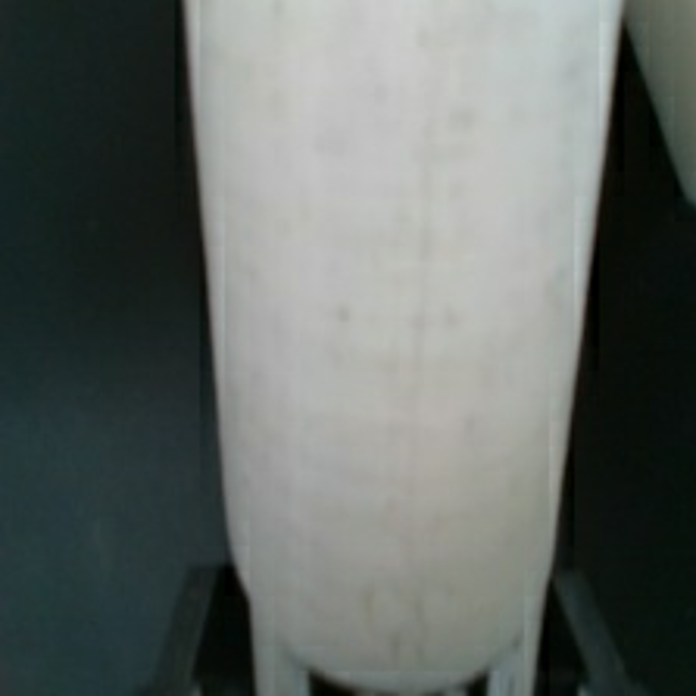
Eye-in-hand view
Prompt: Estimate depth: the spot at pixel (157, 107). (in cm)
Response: 7.5 centimetres.

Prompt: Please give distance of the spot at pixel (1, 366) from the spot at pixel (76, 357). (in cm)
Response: 1.2 centimetres.

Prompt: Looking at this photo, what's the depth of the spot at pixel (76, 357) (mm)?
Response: 83 millimetres.

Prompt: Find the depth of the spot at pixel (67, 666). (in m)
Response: 0.098 metres.

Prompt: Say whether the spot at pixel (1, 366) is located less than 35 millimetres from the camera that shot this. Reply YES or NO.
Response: NO.

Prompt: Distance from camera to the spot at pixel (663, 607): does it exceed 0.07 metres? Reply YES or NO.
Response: YES.

